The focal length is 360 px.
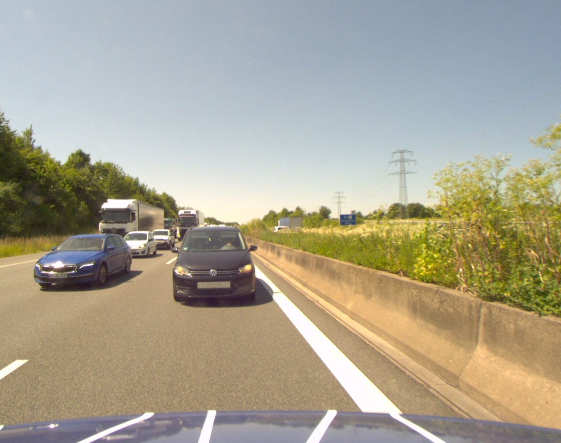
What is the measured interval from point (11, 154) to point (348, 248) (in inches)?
1251

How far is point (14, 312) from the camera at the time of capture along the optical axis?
6430 mm

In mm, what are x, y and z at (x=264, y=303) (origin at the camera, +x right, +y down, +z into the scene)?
(-428, 1807, 7885)

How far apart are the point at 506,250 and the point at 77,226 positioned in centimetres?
4349

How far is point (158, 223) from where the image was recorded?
36811 millimetres

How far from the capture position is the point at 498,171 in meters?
4.06

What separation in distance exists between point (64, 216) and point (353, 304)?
3860 cm

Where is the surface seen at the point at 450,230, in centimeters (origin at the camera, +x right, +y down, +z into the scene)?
(179, 11, 438)

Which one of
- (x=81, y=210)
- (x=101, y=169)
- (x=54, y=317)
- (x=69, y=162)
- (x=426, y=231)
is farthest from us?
(x=101, y=169)

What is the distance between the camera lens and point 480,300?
3.91 metres

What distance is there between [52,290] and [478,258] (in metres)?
9.86

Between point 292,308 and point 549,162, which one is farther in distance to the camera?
point 292,308

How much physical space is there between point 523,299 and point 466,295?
0.53 m

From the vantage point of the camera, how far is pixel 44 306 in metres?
7.10

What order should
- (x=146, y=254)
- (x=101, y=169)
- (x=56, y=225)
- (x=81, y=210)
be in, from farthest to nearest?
(x=101, y=169) → (x=81, y=210) → (x=56, y=225) → (x=146, y=254)

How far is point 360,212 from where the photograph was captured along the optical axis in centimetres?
6764

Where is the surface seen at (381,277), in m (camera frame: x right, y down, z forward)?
(1.55, 0.92, 6.21)

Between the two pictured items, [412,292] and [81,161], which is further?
[81,161]

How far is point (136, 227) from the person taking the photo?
2668 cm

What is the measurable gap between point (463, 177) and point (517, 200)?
64 cm

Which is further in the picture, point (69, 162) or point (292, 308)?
point (69, 162)

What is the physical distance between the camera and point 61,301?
25.1 ft

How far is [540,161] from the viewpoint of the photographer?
3.17m
